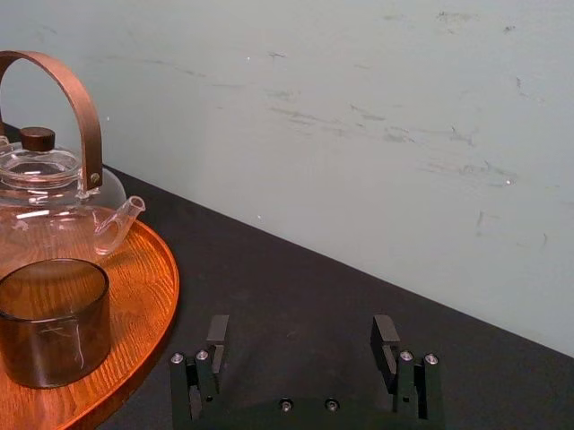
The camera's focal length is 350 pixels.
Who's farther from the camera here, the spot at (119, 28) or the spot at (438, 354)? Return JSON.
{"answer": "spot at (119, 28)"}
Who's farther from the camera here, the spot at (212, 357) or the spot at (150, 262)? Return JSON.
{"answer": "spot at (150, 262)"}
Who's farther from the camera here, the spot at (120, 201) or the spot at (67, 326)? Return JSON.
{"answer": "spot at (120, 201)"}
